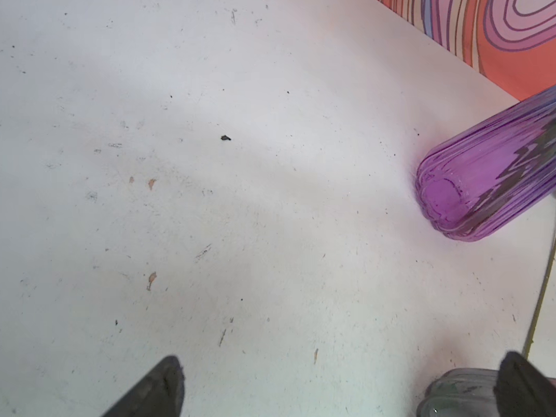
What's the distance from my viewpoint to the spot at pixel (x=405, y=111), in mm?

approximately 419mm

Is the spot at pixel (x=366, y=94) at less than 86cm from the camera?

yes

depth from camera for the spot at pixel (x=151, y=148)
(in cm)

approximately 27.5cm

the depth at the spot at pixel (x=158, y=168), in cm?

approximately 27.0cm

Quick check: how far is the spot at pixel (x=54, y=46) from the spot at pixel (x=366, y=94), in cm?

approximately 29.6cm

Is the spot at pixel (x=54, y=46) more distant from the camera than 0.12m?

yes

